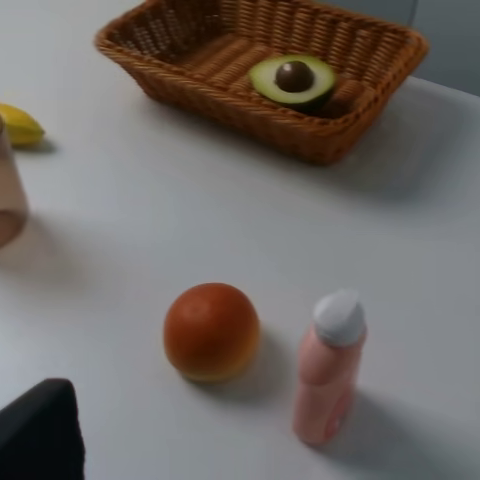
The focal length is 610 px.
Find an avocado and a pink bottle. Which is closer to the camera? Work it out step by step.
Avocado: at (299, 82), depth ≈ 55.3 cm
Pink bottle: at (333, 342), depth ≈ 32.0 cm
Compare the depths: 32.0 < 55.3
Closer to the camera: pink bottle
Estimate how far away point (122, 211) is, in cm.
51.5
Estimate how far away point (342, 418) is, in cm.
37.9
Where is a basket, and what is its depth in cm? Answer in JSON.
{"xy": [190, 52], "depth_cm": 66.9}
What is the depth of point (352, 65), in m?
0.633
